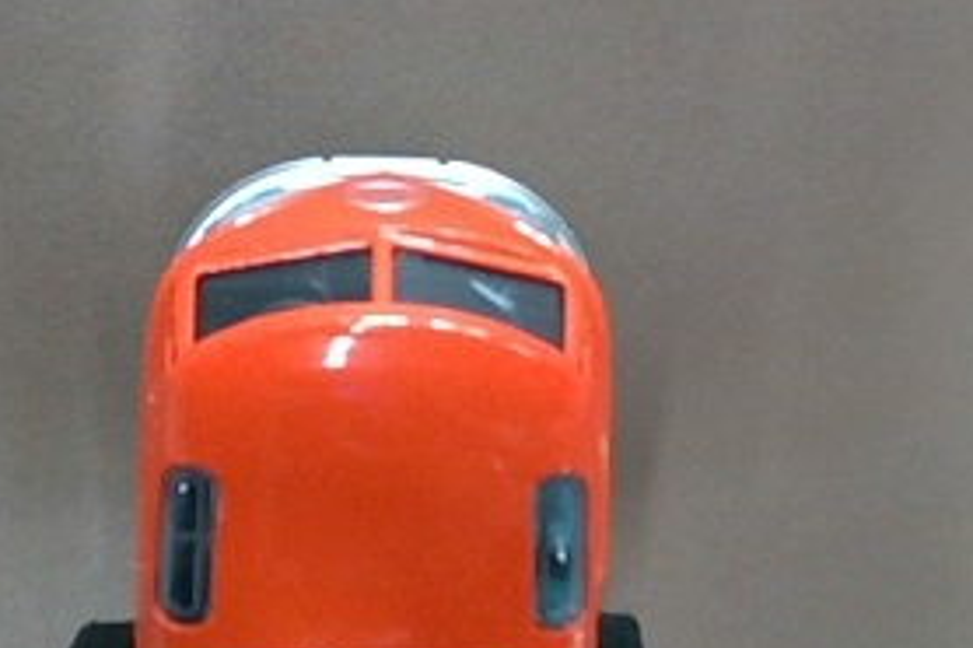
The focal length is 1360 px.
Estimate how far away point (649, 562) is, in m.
0.173
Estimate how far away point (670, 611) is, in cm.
17.4
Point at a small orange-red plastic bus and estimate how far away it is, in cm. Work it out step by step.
Position in the image: (376, 338)
Edge pixels: (141, 579), (600, 579)
Size in the image = 600 - 141 = 459 px
Actual size: about 4.2 cm
Depth = focal length * actual size / size in the image = 1360 * 4.2 / 459 = 12.4 cm
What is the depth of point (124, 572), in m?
0.168
